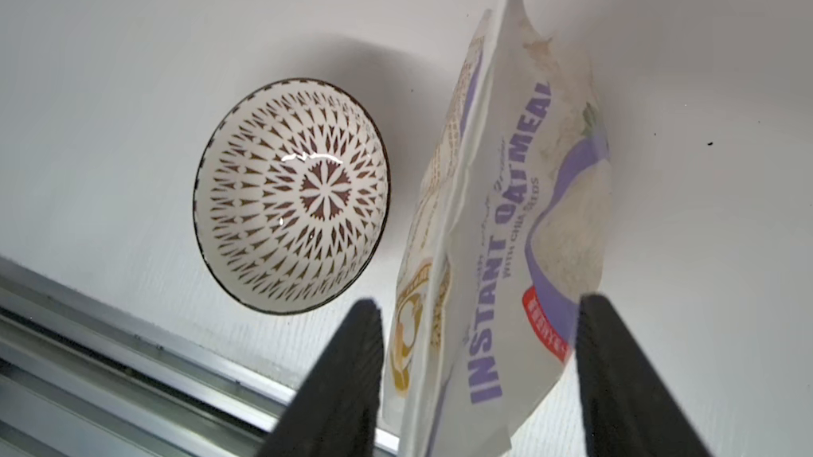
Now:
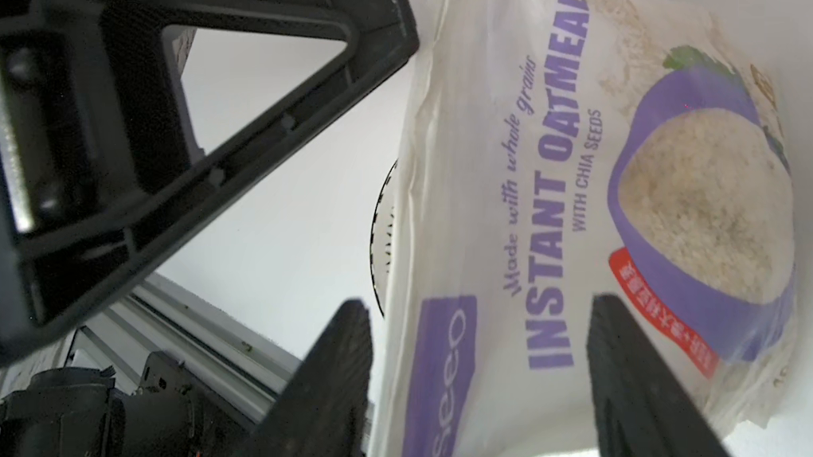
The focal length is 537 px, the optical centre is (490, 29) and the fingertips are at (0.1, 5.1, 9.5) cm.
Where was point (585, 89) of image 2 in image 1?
[531, 159]
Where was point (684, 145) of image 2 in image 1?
[578, 196]
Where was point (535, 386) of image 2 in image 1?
[478, 419]
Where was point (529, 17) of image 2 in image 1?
[514, 105]
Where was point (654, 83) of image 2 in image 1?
[570, 149]
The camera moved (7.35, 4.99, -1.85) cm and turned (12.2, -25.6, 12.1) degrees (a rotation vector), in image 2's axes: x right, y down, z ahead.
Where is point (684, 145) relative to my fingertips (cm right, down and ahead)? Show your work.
Match in image 1: (578, 196)
Lens distortion: small
Corrected for the turn = (578, 196) rotated by (-12.2, 25.6, -12.1) degrees = (956, 330)
Disparity in x = 956 - 684 = 272 px
Pixels from centre = 956 - 490 = 466 px
Depth = (focal length · move right - pixels from centre · move ahead) / disparity = (537 · 7.35 - 466 · (-1.85)) / 272 = (3946.95 - (-862.1)) / 272 = 4809.05 / 272 = 17.7 cm
Right of the camera ≈ 6.4 cm
Down from the camera ≈ 3.6 cm
From the fingertips = (right, down, depth) - fingertips = (6.4, 3.6, 17.7) - (0.1, 5.1, 9.5) = (6.3, -1.5, 8.2) cm
If I closed now, would that point be between the fingertips? no
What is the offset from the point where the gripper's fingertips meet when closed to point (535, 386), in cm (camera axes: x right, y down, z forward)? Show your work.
Match in image 1: (478, 419)
Lens distortion: small
Corrected for the turn = (478, 419) rotated by (-12.2, 25.6, -12.1) degrees = (899, 678)
Disparity in x = 899 - 535 = 364 px
Pixels from centre = 899 - 490 = 409 px
Depth = (focal length · move right - pixels from centre · move ahead) / disparity = (537 · 7.35 - 409 · (-1.85)) / 364 = (3946.95 - (-756.65)) / 364 = 4703.6 / 364 = 12.9 cm
Right of the camera ≈ 1.1 cm
Down from the camera ≈ 8.0 cm
From the fingertips = (right, down, depth) - fingertips = (1.1, 8.0, 12.9) - (0.1, 5.1, 9.5) = (1.0, 2.9, 3.4) cm
If I closed now, would that point be between the fingertips? no
